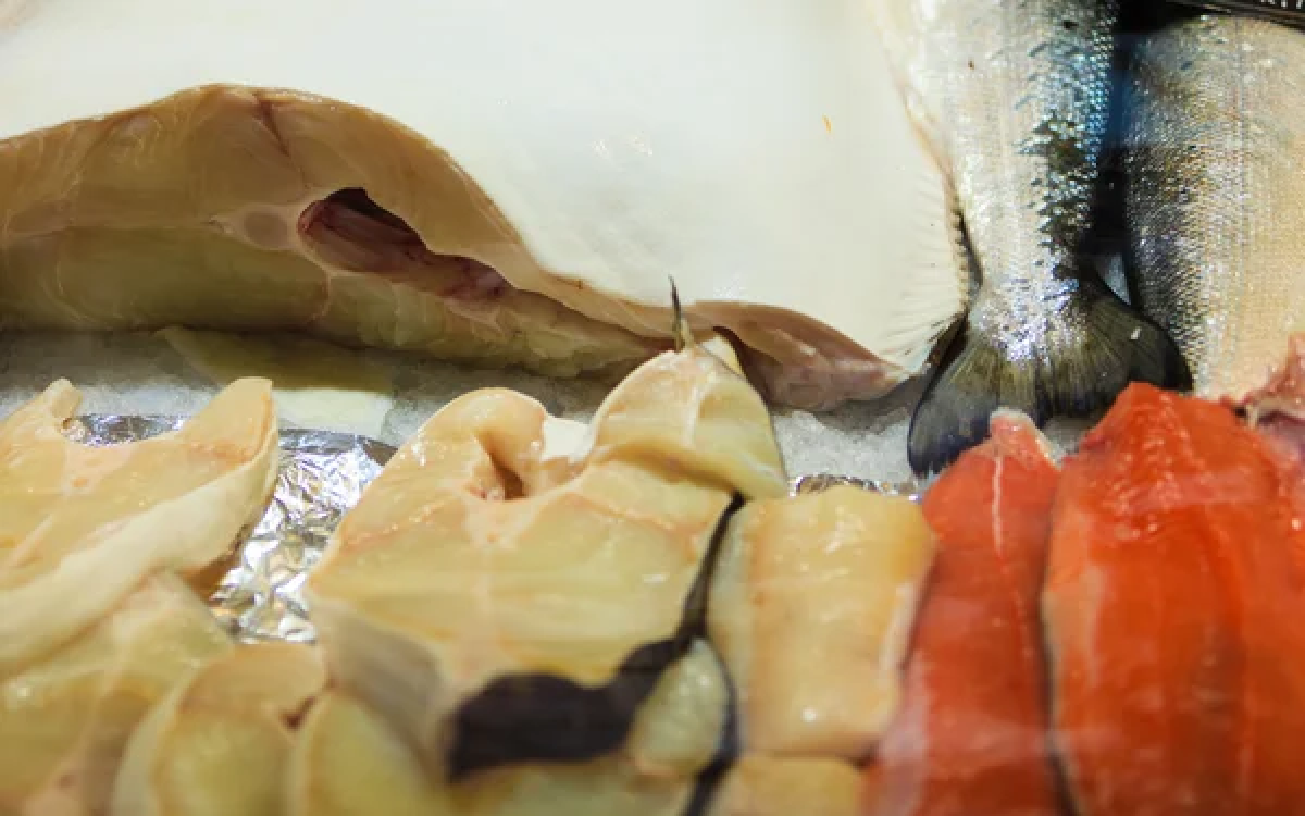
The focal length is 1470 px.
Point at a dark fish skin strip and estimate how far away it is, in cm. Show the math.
Pixel: (573, 703)
Edge pixels: (451, 777), (742, 505)
Span in the image = √((742 − 451)² + (777 − 505)²) = 398 px
True span ≈ 15.5 cm
Depth = focal length × true span / span in the image = 1470 × 15.5 / 398 = 57.2 cm
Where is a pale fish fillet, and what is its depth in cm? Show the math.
Pixel: (538, 558)
Edge pixels: (351, 693), (755, 392)
Span in the image = √((755 − 351)² + (693 − 392)²) = 504 px
True span ≈ 21.4 cm
Depth = focal length × true span / span in the image = 1470 × 21.4 / 504 = 62.4 cm
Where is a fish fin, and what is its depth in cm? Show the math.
Pixel: (1040, 379)
Edge pixels: (912, 423), (1166, 336)
Span in the image = √((1166 − 912)² + (423 − 336)²) = 268 px
True span ≈ 14.7 cm
Depth = focal length × true span / span in the image = 1470 × 14.7 / 268 = 80.6 cm
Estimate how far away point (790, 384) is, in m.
0.878
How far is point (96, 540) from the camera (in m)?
0.675
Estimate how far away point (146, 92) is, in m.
0.786
